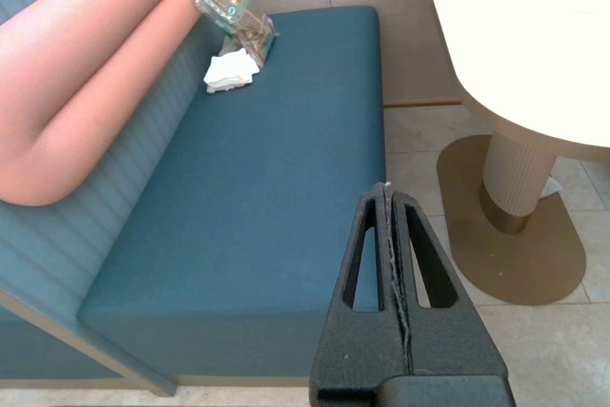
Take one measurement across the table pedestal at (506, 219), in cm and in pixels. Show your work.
Actual size: about 40.1 cm
Edge pixels: (448, 230), (565, 209)
Apparent size = sqrt((565 - 448)^2 + (230 - 209)^2) = 119 px
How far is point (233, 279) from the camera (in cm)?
62.2
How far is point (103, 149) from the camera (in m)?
0.644
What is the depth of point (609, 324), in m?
1.009
